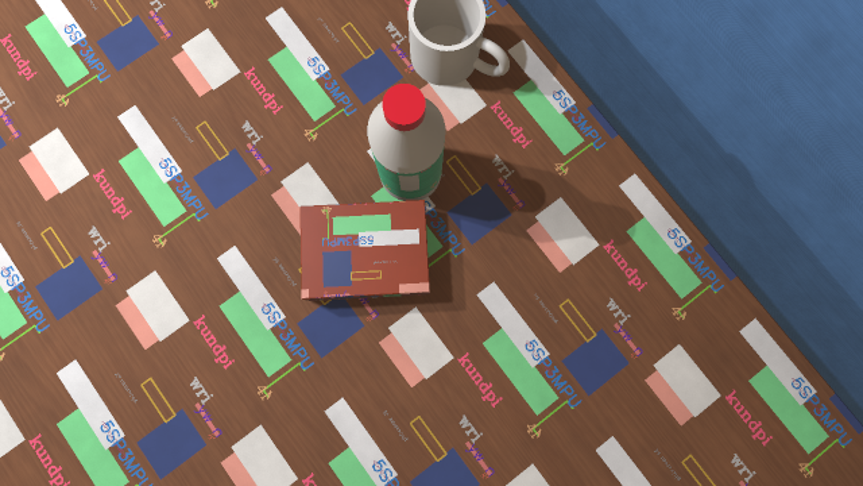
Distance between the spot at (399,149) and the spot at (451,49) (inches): 5.3
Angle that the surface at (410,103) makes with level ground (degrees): 0
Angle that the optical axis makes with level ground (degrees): 81
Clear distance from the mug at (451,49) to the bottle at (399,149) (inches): 2.5
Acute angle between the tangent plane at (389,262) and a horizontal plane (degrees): 0
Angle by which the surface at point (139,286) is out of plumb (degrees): 90
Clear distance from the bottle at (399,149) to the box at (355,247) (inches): 0.3
